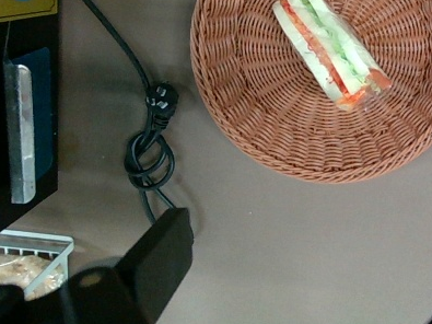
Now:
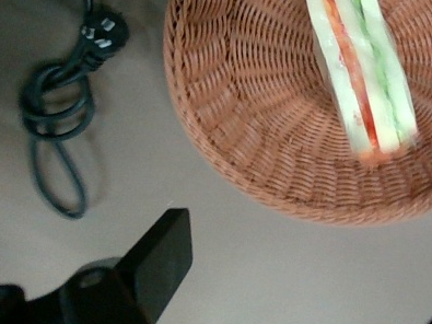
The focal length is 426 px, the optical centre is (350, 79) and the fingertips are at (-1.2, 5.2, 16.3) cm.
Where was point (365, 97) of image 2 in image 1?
[331, 66]
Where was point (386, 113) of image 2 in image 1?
[348, 70]
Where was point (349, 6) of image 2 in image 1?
[305, 12]
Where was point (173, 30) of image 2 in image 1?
[201, 76]
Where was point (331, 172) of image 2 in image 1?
[354, 141]
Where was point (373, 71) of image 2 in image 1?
[332, 47]
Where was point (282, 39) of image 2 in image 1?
[278, 57]
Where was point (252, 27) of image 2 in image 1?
[255, 57]
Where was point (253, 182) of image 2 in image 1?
[295, 165]
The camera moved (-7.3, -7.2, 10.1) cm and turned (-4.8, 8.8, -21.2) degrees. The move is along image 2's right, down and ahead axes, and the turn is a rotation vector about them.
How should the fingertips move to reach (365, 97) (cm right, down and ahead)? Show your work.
Same point in image 1: (331, 66)
Lens distortion: small
Without the rotation = (331, 66) rotated by (4.8, -8.8, 21.2) degrees = (278, 12)
Disparity in x = 278 - 365 = -87 px
Pixels from centre = 278 - 350 = -72 px
Depth = (focal length * move right - pixels from centre * move ahead) / disparity = (426 * (-7.3) - (-72) * 10.1) / (-87) = (-3109.8 - (-727.2)) / (-87) = -2382.6 / (-87) = 27.4 cm
Right of the camera = (x - centre x) * depth / focal length = (365 - 350) * 27.4 / 426 = 1.0 cm
Down from the camera = (y - centre y) * depth / focal length = (97 - 79) * 27.4 / 426 = 1.2 cm
Offset = (right, down, depth) - fingertips = (1.0, 1.2, 27.4) - (-1.2, 5.2, 16.3) = (2.2, -4.0, 11.1) cm
Between the fingers? no
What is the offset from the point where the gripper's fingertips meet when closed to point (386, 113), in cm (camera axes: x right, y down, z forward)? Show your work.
Same point in image 1: (348, 70)
Lens distortion: small
Without the rotation = (348, 70) rotated by (4.8, -8.8, 21.2) degrees = (293, 22)
Disparity in x = 293 - 386 = -93 px
Pixels from centre = 293 - 350 = -57 px
Depth = (focal length * move right - pixels from centre * move ahead) / disparity = (426 * (-7.3) - (-57) * 10.1) / (-93) = (-3109.8 - (-575.7)) / (-93) = -2534.1 / (-93) = 27.2 cm
Right of the camera = (x - centre x) * depth / focal length = (386 - 350) * 27.2 / 426 = 2.3 cm
Down from the camera = (y - centre y) * depth / focal length = (113 - 79) * 27.2 / 426 = 2.2 cm
Offset = (right, down, depth) - fingertips = (2.3, 2.2, 27.2) - (-1.2, 5.2, 16.3) = (3.5, -3.0, 10.9) cm
Between the fingers? no
